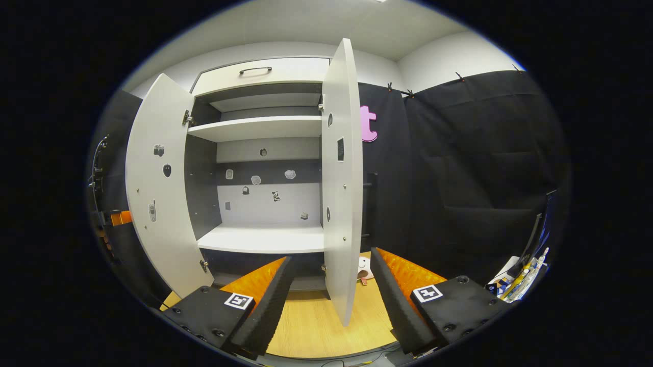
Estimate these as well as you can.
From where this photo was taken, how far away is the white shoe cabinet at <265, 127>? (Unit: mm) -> 481
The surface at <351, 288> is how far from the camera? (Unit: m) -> 0.251
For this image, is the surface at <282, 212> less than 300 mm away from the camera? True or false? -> false
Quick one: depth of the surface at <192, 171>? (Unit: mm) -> 424
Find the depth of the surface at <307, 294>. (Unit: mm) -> 581
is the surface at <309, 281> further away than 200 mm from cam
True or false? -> true
